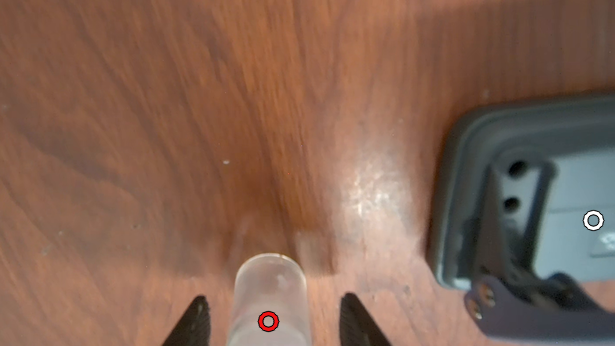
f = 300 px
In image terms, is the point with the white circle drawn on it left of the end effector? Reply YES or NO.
NO
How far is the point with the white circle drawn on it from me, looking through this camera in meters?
roughly 0.091 m
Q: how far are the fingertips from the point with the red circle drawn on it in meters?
roughly 0.012 m
